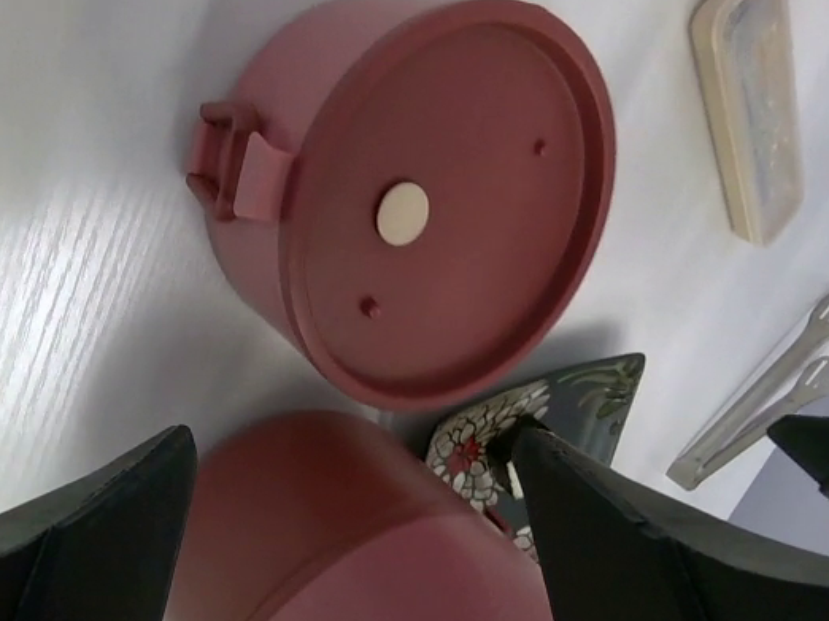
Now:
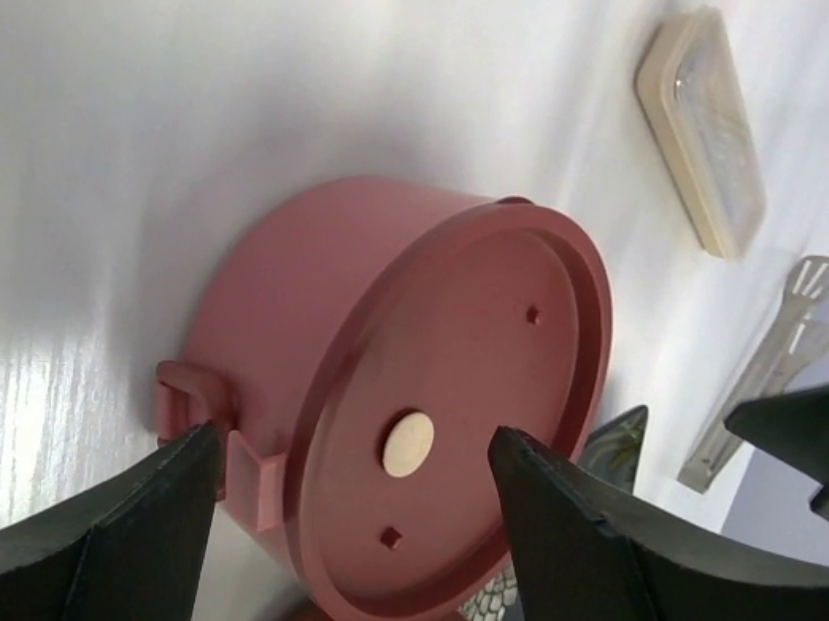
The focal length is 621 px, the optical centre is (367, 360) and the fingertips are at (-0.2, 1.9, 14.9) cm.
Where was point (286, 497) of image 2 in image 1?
[285, 199]
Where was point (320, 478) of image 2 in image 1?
[314, 208]
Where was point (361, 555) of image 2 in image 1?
[341, 308]
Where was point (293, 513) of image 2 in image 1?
[287, 218]
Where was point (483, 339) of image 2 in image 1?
[489, 145]
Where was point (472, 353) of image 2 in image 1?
[476, 154]
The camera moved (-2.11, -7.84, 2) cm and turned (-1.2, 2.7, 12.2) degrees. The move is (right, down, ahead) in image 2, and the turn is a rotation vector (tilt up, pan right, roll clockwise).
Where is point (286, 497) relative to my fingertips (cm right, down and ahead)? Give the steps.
In image 1: (285, 199)
Lens distortion: small
Without the rotation = (285, 199) rotated by (1.2, -2.7, -12.2) degrees = (221, 208)
Disparity in y = 208 - 497 = -289 px
Pixels from centre = 208 - 360 = -152 px
Depth = (focal length * move down - pixels from centre * move ahead) / disparity = (621 * (-7.84) - (-152) * 2) / (-289) = (-4868.64 - (-304)) / (-289) = -4564.64 / (-289) = 15.8 cm
Right of the camera = (x - centre x) * depth / focal length = (286 - 367) * 15.8 / 621 = -2.1 cm
Down from the camera = (y - centre y) * depth / focal length = (497 - 360) * 15.8 / 621 = 3.5 cm
From the fingertips = (right, down, depth) - fingertips = (-2.1, 3.5, 15.8) - (-0.2, 1.9, 14.9) = (-1.9, 1.6, 0.9) cm
Would the fingertips close on that exact spot? maybe
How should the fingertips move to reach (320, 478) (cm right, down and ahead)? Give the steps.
In image 1: (314, 208)
Lens distortion: small
Without the rotation = (314, 208) rotated by (1.2, -2.7, -12.2) degrees = (251, 211)
Disparity in y = 211 - 478 = -267 px
Pixels from centre = 211 - 360 = -149 px
Depth = (focal length * move down - pixels from centre * move ahead) / disparity = (621 * (-7.84) - (-149) * 2) / (-267) = (-4868.64 - (-298)) / (-267) = -4570.64 / (-267) = 17.1 cm
Right of the camera = (x - centre x) * depth / focal length = (320 - 367) * 17.1 / 621 = -1.3 cm
Down from the camera = (y - centre y) * depth / focal length = (478 - 360) * 17.1 / 621 = 3.2 cm
From the fingertips = (right, down, depth) - fingertips = (-1.3, 3.2, 17.1) - (-0.2, 1.9, 14.9) = (-1.1, 1.3, 2.2) cm
Would the fingertips close on that exact spot? no
